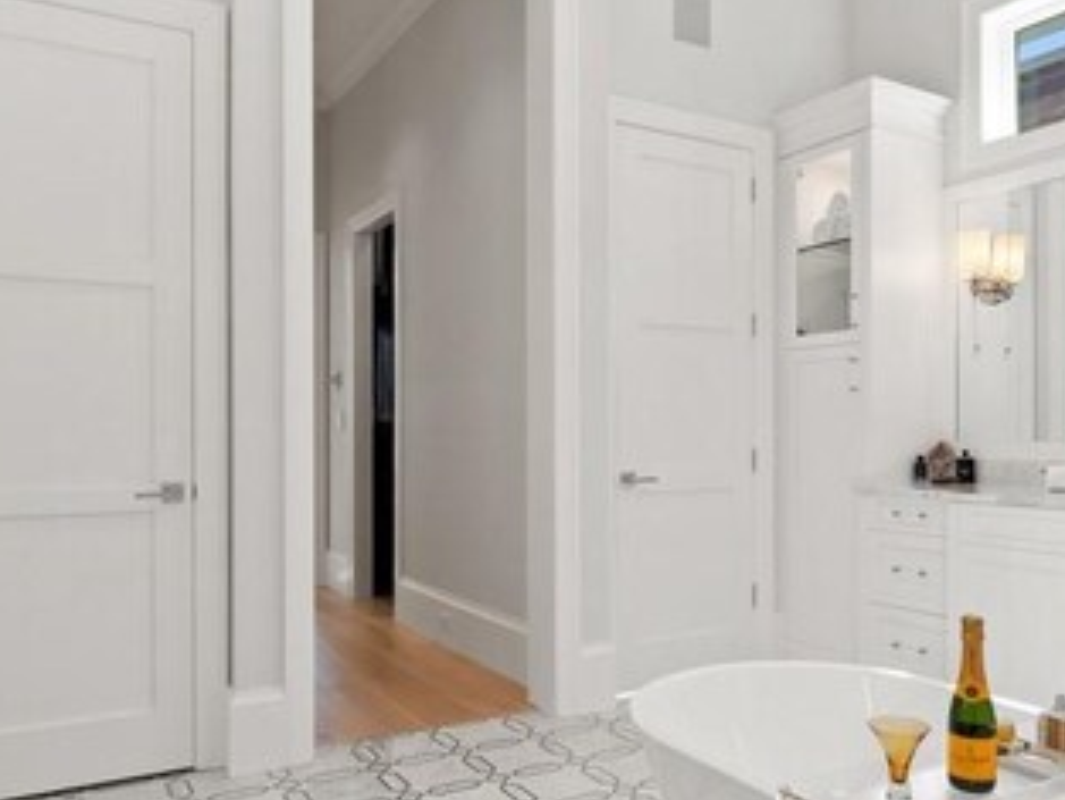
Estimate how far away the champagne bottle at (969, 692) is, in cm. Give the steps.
Endpoints: (972, 614), (972, 794)
Physical span ≈ 27.8 cm
Span in pixels = 794 - 614 = 180 px
Focal length ≈ 990 px
Depth = focal length · physical span / span in pixels = 990 · 27.8 / 180 = 152.9 cm
